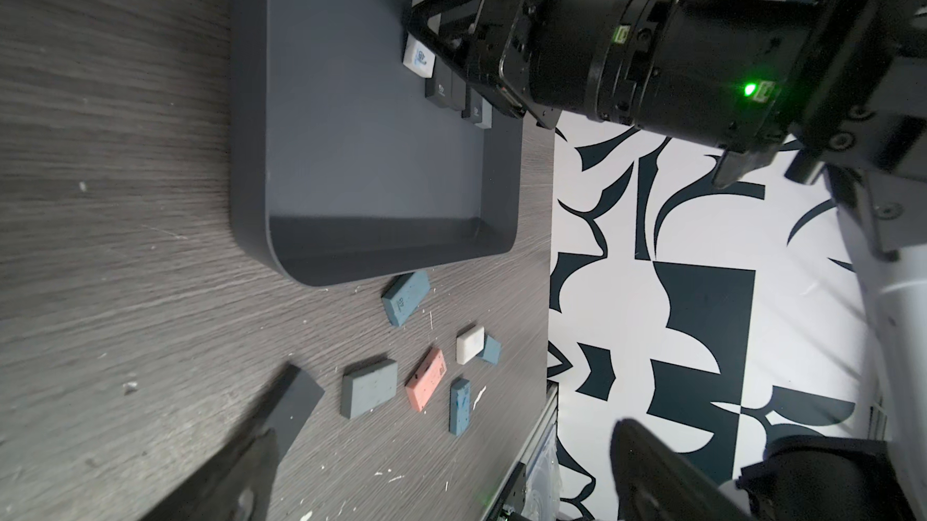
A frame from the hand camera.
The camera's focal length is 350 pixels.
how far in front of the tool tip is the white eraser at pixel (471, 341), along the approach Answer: 22.3 cm.
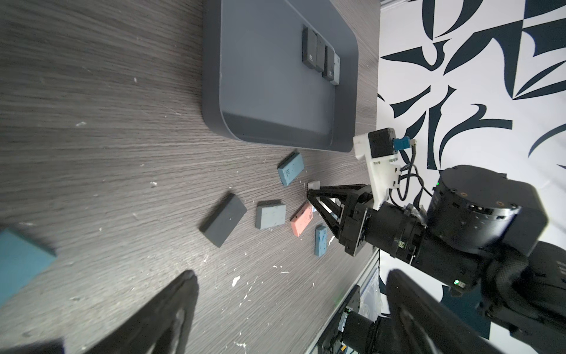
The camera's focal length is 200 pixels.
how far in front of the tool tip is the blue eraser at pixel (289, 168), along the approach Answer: 18.1 cm.
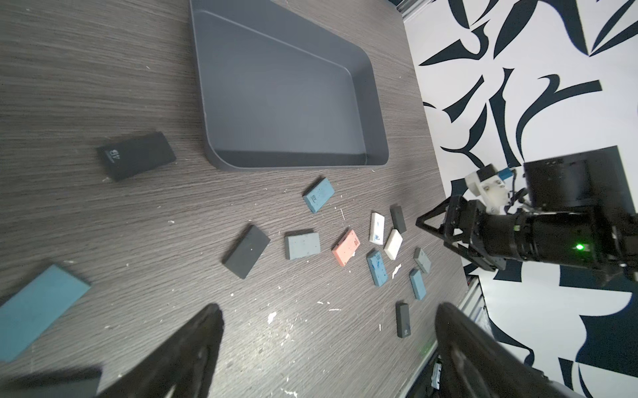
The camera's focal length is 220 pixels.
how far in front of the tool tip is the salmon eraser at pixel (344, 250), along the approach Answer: 17.9 cm.
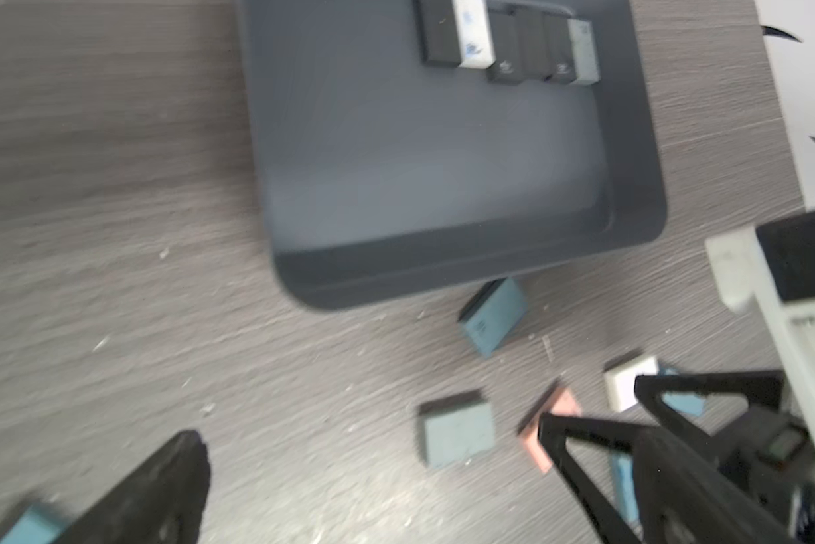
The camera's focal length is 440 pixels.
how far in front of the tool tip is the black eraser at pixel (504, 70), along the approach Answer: 24.7 cm.
